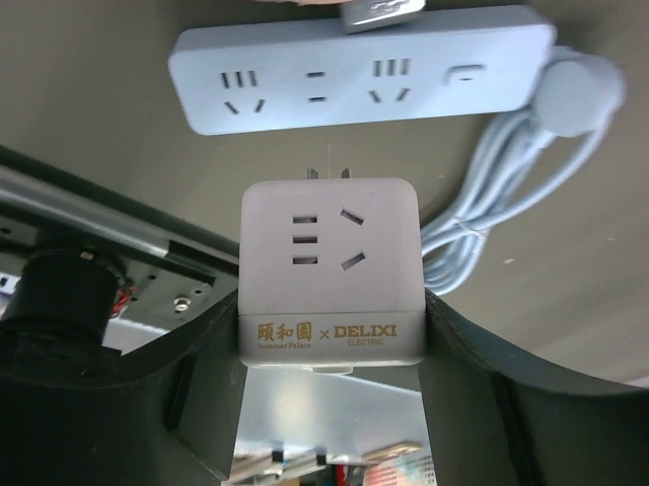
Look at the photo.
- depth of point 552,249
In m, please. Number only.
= 0.359
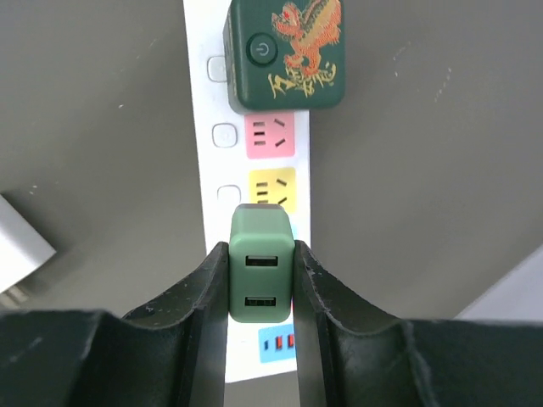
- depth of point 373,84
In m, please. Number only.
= 0.260
